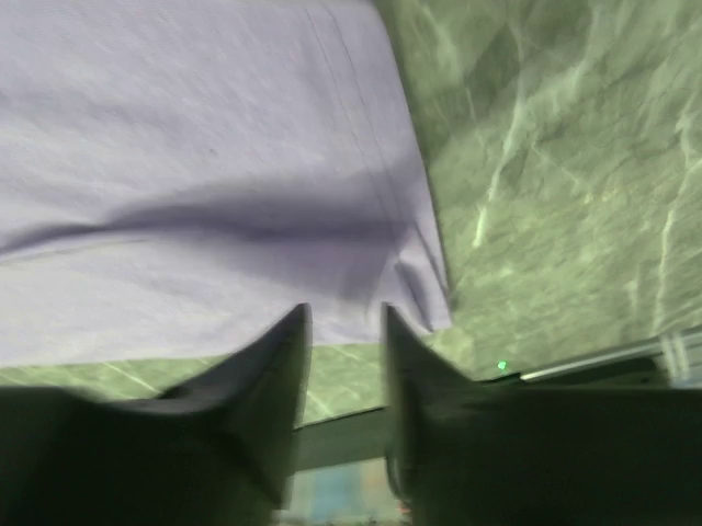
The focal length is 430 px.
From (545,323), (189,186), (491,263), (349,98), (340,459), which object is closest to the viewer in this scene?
(349,98)

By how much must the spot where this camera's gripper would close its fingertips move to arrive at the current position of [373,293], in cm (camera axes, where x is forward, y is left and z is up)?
(7.7, -1.2, 0.2)

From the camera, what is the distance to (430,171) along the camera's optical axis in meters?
0.163

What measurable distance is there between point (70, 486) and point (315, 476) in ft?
1.958

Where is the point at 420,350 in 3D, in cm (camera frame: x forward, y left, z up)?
(10.2, -1.4, -2.1)

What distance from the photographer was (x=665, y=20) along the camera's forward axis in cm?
11.8

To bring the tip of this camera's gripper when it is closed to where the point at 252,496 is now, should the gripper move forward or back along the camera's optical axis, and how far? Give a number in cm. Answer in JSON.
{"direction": "back", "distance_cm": 6.1}

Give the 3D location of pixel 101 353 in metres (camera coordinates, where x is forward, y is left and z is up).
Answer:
(0.299, 0.181, -0.065)

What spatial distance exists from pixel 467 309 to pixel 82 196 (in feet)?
0.633

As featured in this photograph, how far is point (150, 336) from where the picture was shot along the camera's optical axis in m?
0.276

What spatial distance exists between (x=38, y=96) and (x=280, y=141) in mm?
81

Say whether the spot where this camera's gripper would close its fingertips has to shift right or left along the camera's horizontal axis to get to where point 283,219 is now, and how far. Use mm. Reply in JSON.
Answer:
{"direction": "left", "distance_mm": 28}

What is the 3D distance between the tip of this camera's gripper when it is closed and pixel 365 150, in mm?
59

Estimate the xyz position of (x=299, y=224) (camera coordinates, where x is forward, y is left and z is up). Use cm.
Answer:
(18.8, 2.6, 1.6)

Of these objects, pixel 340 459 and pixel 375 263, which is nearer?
pixel 375 263

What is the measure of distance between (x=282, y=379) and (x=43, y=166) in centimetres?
13.4

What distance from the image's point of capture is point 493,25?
121 millimetres

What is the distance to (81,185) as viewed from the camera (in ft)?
0.573

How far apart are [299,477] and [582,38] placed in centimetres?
60.0

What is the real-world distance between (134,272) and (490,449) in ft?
0.715

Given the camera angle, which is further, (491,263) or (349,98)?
(491,263)

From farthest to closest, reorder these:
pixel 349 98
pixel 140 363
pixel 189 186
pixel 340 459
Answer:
pixel 340 459, pixel 140 363, pixel 189 186, pixel 349 98

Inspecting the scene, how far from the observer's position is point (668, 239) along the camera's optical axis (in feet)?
0.614

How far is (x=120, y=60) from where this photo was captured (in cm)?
13.2

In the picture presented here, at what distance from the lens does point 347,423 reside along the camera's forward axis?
15.62 inches

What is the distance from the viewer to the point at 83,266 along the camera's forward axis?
0.219m

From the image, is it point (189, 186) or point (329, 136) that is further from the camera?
point (189, 186)
